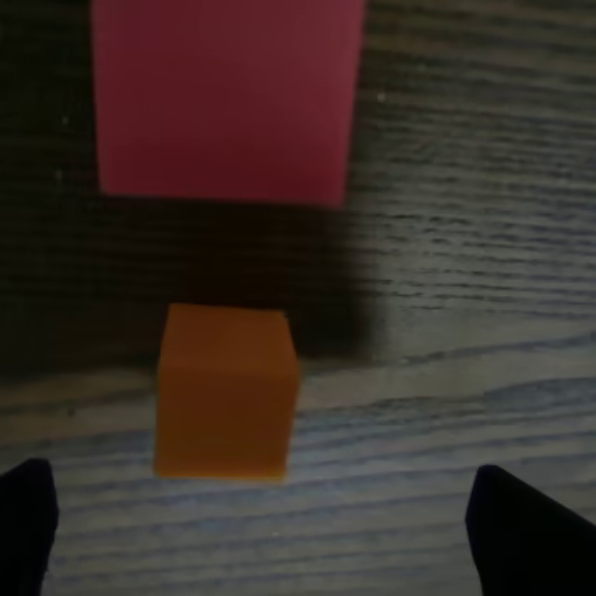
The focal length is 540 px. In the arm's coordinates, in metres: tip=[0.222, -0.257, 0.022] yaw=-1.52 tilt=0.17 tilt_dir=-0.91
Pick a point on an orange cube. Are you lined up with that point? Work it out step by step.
Orange cube: at (227, 355)
Where the gripper would land: (253, 475)
Gap right in the image ≈ -0.004 m
Gap up in the image ≈ 0.023 m
Image right, in the arm's axes = (cos(yaw), sin(yaw)) = (cos(-1.52), sin(-1.52)) = (0.051, -0.999)
Image up, in the arm's axes = (-sin(yaw), cos(yaw)) = (0.999, 0.051)
Move = gap right · image right + gap up · image up = -0.004 · (0.051, -0.999) + 0.023 · (0.999, 0.051) = (0.023, 0.005) m
Goal = tip + move = (0.222, -0.257) + (0.023, 0.005) = (0.245, -0.252) m
Length of the move = √(0.023² + 0.005²) = 0.024 m
Lined up (within 0.02 m)? 0.024 ≥ 0.02, so no
